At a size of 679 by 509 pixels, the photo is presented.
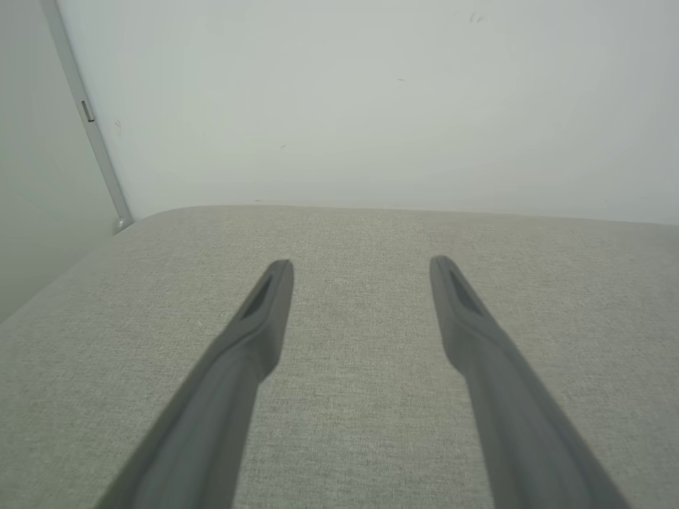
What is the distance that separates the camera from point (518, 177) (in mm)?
609

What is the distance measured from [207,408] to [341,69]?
600mm

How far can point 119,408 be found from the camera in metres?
0.244

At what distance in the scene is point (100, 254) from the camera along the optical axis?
43.5 centimetres

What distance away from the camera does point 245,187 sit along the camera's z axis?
2.333 ft

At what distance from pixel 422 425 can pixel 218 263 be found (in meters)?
0.262

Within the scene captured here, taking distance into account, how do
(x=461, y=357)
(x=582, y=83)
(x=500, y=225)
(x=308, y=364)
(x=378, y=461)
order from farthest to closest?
(x=582, y=83) → (x=500, y=225) → (x=308, y=364) → (x=378, y=461) → (x=461, y=357)

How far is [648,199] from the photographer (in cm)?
59.3

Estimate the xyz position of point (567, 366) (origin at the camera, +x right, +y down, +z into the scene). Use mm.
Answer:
(169, 84, 242)

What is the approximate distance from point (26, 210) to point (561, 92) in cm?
86.3

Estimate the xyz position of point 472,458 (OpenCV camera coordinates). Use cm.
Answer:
(7.9, 12.1, 20.0)

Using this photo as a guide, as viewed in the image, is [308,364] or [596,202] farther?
[596,202]

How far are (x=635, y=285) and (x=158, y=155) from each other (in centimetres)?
78.0

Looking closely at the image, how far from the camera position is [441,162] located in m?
0.619

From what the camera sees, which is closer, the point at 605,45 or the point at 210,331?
the point at 210,331

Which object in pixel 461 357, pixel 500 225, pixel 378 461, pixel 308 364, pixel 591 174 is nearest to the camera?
pixel 461 357

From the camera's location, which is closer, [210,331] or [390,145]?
[210,331]

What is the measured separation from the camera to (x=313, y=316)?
302mm

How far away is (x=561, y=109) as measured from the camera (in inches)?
21.20

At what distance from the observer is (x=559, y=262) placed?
0.354 m

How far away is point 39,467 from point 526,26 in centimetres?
71.4

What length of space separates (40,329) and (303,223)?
0.276 meters

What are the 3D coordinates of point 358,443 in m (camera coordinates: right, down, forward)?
(0.011, 0.114, 0.212)
